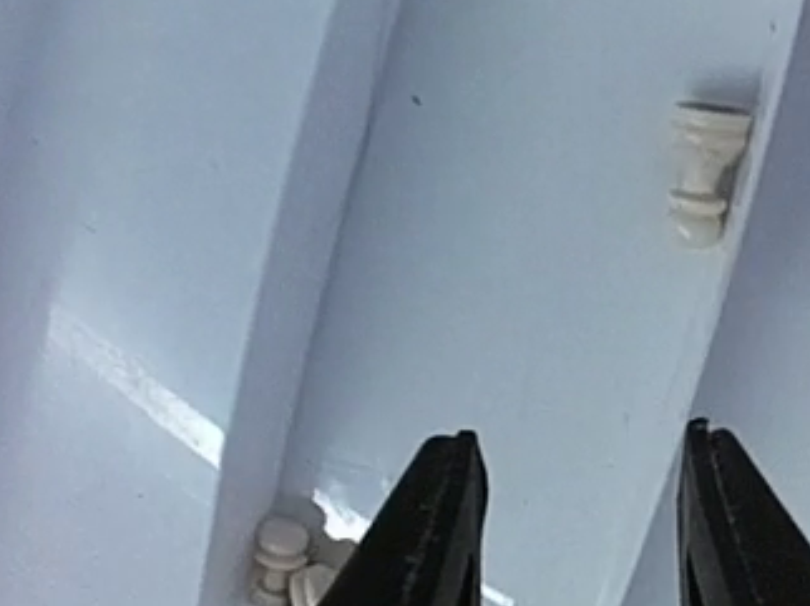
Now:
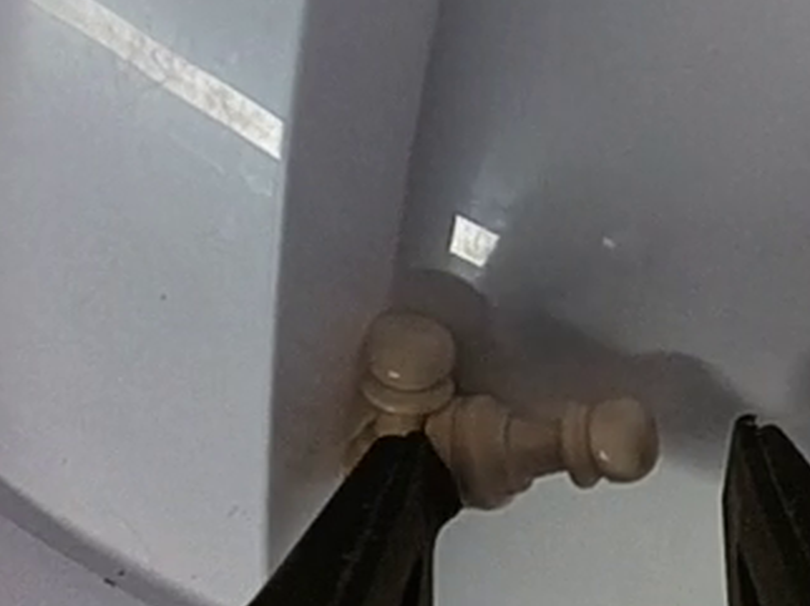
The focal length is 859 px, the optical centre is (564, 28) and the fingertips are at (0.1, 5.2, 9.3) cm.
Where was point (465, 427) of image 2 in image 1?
[307, 581]
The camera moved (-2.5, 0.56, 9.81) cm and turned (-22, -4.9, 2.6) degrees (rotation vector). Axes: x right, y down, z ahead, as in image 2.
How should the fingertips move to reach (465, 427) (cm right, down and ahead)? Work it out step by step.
In image 1: (307, 581)
Lens distortion: too large to triangulate
Estimated depth ≈ 10.0 cm
Right of the camera ≈ -1.2 cm
Down from the camera ≈ 5.0 cm
Offset = (right, down, depth) − fingertips = (-1.2, 5.0, 10.0) − (0.1, 5.2, 9.3) = (-1.3, -0.2, 0.7) cm
Between the fingers? maybe
